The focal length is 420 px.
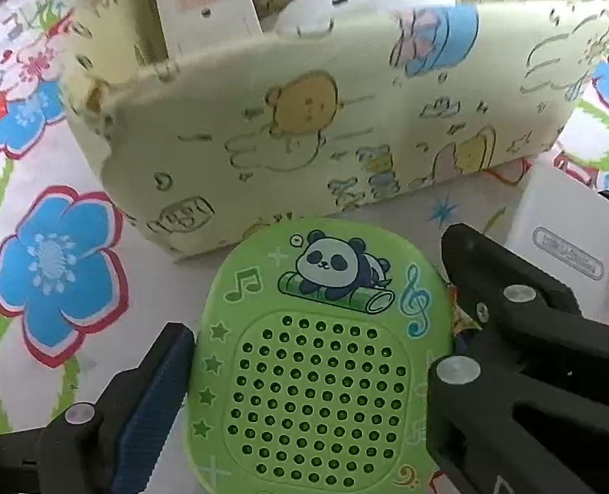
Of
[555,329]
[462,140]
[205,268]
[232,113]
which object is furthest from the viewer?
[205,268]

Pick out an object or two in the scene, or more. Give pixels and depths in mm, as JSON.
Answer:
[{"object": "white charger", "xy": [564, 239], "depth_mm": 109}, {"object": "cartoon-print fabric box", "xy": [316, 131], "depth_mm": 121}, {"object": "rounded white gadget", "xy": [324, 6], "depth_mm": 160}, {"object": "green panda speaker", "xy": [324, 375], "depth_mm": 111}]

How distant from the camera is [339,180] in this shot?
0.152 meters

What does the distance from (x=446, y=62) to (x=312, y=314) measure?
0.083 metres

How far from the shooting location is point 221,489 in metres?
0.101

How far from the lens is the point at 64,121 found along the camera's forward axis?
0.722 feet

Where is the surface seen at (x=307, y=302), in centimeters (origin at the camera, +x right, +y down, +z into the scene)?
(0.1, 1.6, 11.8)

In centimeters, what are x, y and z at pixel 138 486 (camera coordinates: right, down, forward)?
(-3.4, 5.0, 7.1)

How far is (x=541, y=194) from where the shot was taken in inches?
4.52

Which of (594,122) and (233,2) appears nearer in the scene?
(233,2)

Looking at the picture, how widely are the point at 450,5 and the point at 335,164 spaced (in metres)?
0.066

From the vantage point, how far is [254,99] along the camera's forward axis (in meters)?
0.099

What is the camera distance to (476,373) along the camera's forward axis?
63 mm

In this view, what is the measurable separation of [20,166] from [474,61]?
24.3 cm

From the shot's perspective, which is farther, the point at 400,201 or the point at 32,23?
the point at 32,23

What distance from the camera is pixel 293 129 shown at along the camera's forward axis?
11.6 centimetres

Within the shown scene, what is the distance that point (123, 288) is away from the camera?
0.174 m

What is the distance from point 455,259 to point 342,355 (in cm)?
4.1
